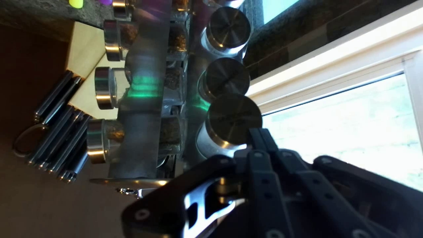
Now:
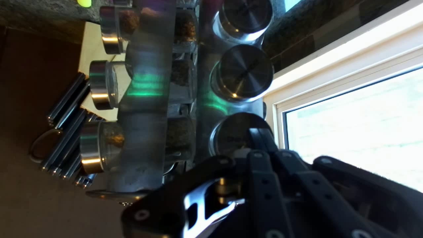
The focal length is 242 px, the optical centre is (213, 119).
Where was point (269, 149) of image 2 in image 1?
on the gripper
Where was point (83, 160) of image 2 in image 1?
[89, 152]
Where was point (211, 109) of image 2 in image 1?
[199, 110]
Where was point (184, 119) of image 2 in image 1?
[175, 118]
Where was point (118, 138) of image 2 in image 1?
[119, 133]
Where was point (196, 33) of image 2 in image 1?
[186, 44]
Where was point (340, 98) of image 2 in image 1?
[310, 105]
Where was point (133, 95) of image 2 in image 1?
[132, 96]
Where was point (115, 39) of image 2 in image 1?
[117, 48]
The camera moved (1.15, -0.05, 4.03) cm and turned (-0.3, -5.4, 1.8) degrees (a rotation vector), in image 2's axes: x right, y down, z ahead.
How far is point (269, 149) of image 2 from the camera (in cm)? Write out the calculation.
Match in image 1: it moves with the camera, so can't triangulate
Estimated depth: about 13.8 cm
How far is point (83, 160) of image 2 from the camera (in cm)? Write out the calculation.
Match in image 1: (89, 152)
Lens distortion: small
Without the rotation = (89, 152) rotated by (0.3, 5.4, -1.8) degrees = (118, 153)
Parallax in x = 118 - 83 = 35 px
Pixels from centre = 118 - 213 = -95 px
Depth = (focal length * move right - pixels from centre * move ahead) / parallax = (242 * 1.15 - (-95) * 4.03) / 35 = (278.3 - (-382.85)) / 35 = 661.15 / 35 = 18.9 cm
